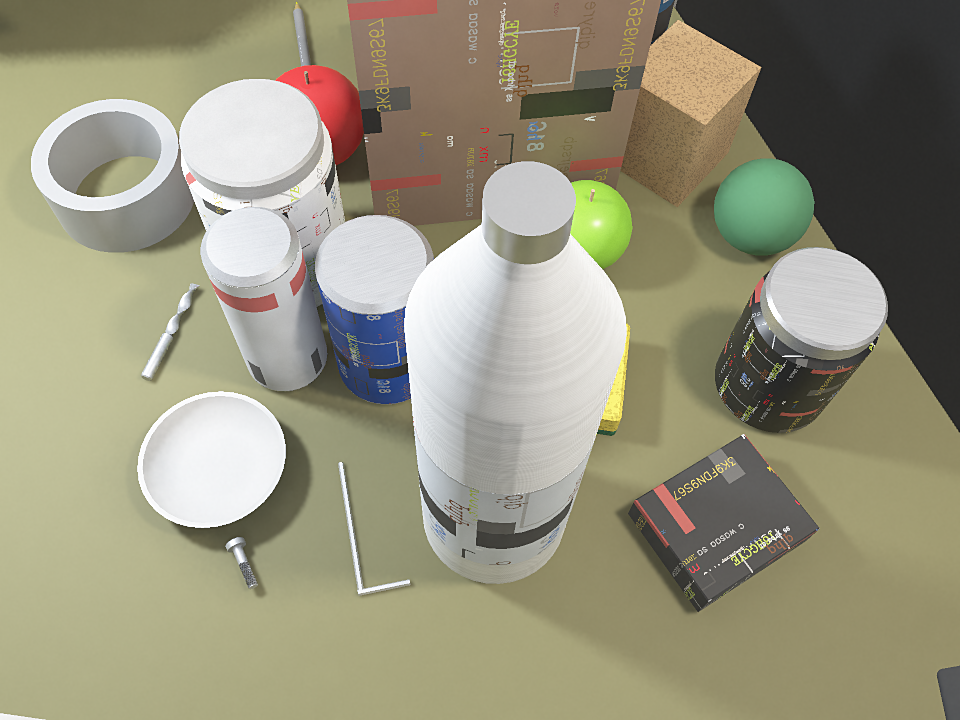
<question>How far is the bolt at 242,560 from me, looking through this camera?</question>
<answer>547 millimetres.</answer>
<question>I want to know how far the box at 721,521 is from the camera.</question>
<answer>546 millimetres.</answer>
<question>What's the distance to the bowl at 211,459 from the camera position?</question>
<answer>581 millimetres.</answer>
<question>Using depth, how far is the bolt at 242,560 from the bowl at 211,459?</question>
<answer>71 millimetres.</answer>
<question>Can you tell how far the spot at 229,476 is from the camera?</question>
<answer>576 millimetres.</answer>
